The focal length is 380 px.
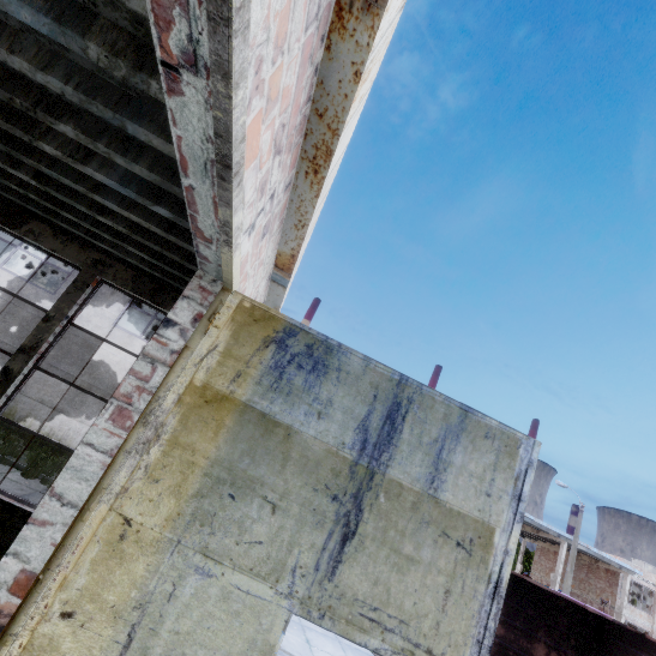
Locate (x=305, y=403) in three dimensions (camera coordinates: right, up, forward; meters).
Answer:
(-0.17, -0.56, 2.83)

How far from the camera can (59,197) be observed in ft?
15.6

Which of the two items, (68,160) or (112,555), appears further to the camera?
(68,160)

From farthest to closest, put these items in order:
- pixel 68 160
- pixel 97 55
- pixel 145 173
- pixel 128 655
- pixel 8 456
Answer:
pixel 8 456
pixel 68 160
pixel 145 173
pixel 97 55
pixel 128 655

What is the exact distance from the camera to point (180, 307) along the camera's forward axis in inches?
116

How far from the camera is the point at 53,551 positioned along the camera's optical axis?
2337mm

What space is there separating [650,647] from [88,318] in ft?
65.0

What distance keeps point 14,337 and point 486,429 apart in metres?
17.2

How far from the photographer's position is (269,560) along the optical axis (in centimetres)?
247

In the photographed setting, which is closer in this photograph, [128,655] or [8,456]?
[128,655]

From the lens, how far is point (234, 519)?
2.52 meters

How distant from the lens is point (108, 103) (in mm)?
2815

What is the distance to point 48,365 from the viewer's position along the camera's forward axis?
14.4m

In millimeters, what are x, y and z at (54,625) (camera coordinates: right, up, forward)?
(-1581, -1725, 2202)

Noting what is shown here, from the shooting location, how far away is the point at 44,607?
7.29ft

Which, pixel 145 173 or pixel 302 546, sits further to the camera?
pixel 145 173

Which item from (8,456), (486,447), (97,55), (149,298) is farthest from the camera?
(8,456)

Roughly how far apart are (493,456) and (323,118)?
8.97 ft

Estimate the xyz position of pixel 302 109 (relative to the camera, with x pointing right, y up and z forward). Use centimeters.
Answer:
(-15, 133, 239)

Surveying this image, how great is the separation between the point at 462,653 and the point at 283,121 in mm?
3474

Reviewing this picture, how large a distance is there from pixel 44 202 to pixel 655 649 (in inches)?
592

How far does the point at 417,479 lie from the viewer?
2.78 m

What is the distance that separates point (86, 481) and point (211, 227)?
1.83m
